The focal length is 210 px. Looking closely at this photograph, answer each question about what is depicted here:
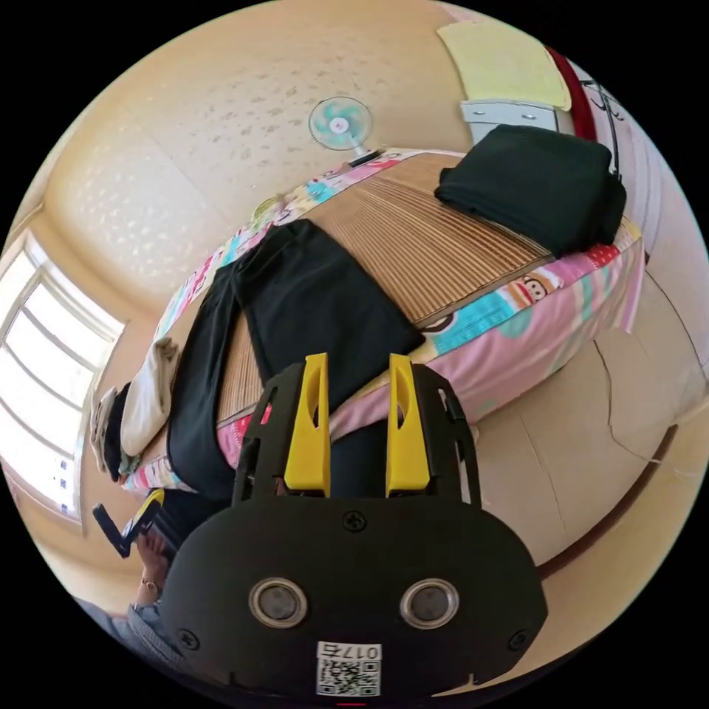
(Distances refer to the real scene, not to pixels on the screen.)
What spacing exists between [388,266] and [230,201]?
1518 millimetres

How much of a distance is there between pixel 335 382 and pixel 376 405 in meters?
0.055

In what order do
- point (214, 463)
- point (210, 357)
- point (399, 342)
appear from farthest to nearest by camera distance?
point (210, 357) → point (214, 463) → point (399, 342)

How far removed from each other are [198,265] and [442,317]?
1951 mm

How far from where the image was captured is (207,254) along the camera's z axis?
1.306m

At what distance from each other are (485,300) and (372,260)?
0.209m

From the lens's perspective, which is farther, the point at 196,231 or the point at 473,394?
the point at 196,231

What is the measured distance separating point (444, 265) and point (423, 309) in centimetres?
8.8

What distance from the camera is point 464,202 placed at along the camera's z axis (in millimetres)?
281

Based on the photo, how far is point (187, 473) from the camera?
31.8cm

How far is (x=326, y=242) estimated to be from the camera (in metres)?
0.460

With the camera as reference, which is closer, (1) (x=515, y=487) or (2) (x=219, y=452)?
(2) (x=219, y=452)

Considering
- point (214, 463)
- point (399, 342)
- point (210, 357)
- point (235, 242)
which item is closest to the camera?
point (399, 342)

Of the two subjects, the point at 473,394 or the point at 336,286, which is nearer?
the point at 473,394

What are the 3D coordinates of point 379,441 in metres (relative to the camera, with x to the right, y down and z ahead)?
(0.033, 0.090, 0.225)

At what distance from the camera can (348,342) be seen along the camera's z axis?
0.885 ft

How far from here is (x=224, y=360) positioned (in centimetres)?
41.9

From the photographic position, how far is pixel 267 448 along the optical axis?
0.223 ft

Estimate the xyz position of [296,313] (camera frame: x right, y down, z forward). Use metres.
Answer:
(-0.099, -0.088, 0.360)

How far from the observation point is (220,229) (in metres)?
1.185

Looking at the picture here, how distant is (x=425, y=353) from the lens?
0.219 m

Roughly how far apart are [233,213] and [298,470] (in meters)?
1.749

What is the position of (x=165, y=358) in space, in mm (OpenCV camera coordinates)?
(-665, -13, 562)
